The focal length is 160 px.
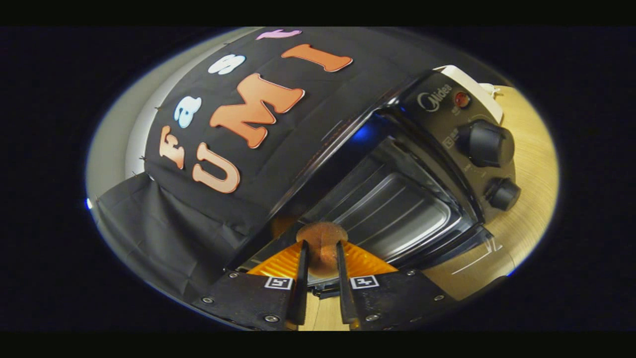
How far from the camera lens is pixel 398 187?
7.96 inches

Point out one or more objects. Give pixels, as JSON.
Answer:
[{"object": "light wooden tabletop", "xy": [526, 199]}, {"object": "metal tray", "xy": [393, 208]}, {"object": "black cloth wall", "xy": [208, 199]}, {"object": "white block", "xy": [477, 87]}, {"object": "black toaster oven", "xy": [447, 148]}]
